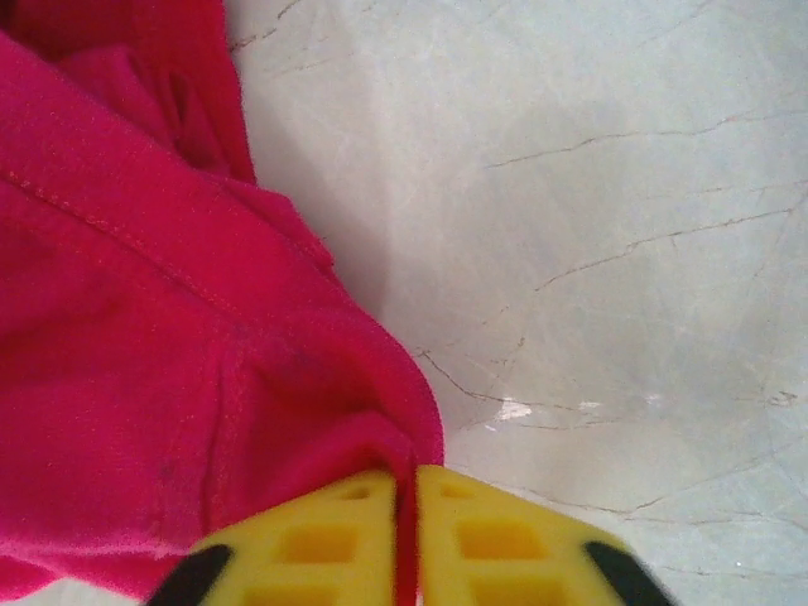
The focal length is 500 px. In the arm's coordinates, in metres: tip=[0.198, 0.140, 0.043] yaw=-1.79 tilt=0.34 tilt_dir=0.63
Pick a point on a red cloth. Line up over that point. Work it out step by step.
Red cloth: at (195, 375)
Where the gripper would land: (441, 411)
Error right in the image ~ -0.057 m
Error up in the image ~ 0.012 m
Image right, in the arm's axes = (cos(yaw), sin(yaw)) = (cos(-1.79), sin(-1.79)) = (-0.217, -0.976)
Image up, in the arm's axes = (-sin(yaw), cos(yaw)) = (0.976, -0.217)
Move = error right * image right + error up * image up = -0.057 * (-0.217, -0.976) + 0.012 * (0.976, -0.217) = (0.024, 0.053) m
Goal = tip + move = (0.198, 0.140) + (0.024, 0.053) = (0.222, 0.193) m
Length of the move = sqrt(0.024**2 + 0.053**2) = 0.058 m
Lined up before the move (within 0.02 m)? 0.058 >= 0.02, so no
